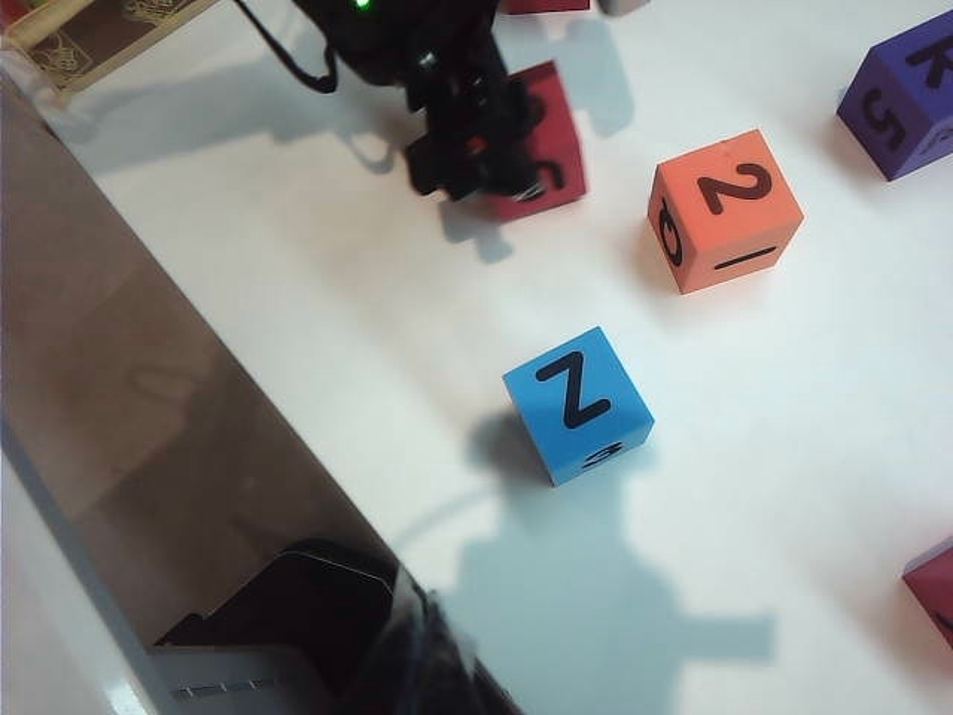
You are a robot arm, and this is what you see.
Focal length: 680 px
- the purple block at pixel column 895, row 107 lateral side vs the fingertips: Right
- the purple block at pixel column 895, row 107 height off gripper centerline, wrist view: 12 millimetres up
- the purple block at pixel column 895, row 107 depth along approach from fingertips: 287 millimetres
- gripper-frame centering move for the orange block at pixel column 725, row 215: 114 millimetres to the right, 26 millimetres down
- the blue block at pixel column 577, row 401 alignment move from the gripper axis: 45 millimetres to the right, 90 millimetres down
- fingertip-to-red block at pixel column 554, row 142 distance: 277 millimetres
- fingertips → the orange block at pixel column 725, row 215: 266 millimetres
